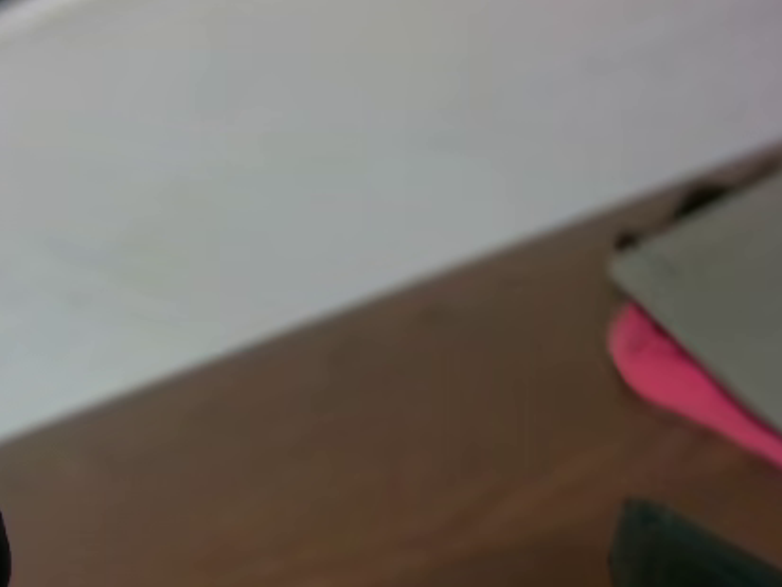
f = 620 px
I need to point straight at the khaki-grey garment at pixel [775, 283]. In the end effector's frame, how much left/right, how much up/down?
Right by 28.0 cm, down by 5.6 cm
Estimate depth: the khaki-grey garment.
Approx. 36.5 cm
